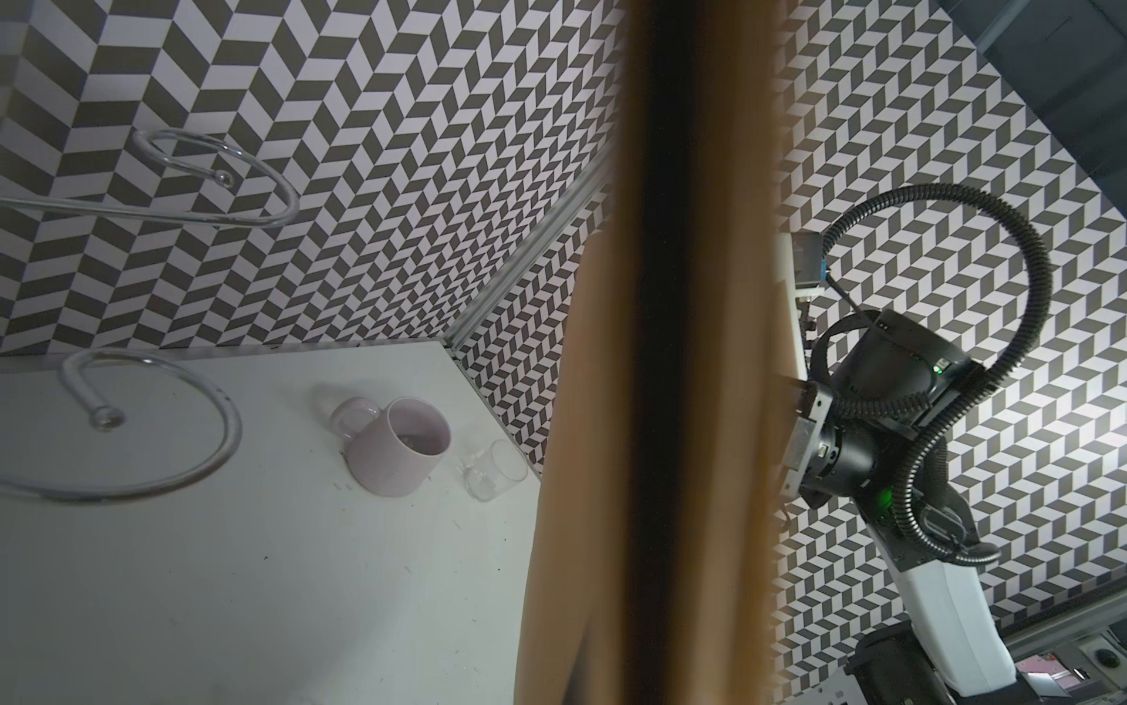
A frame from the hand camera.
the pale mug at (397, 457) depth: 0.485 metres
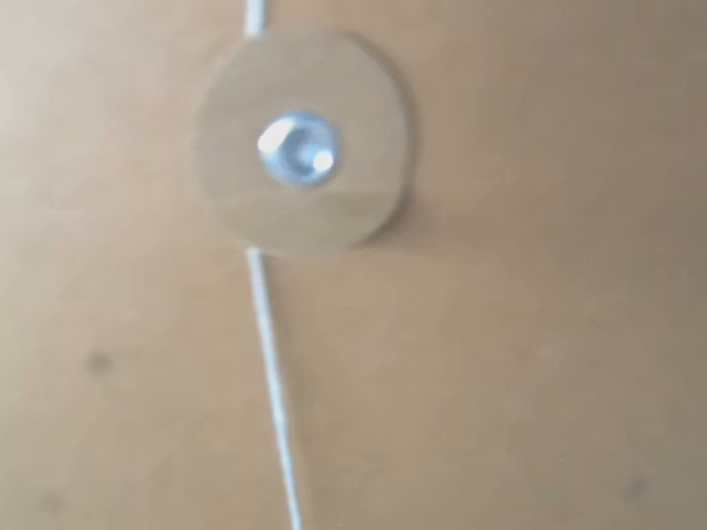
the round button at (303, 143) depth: 0.078 metres
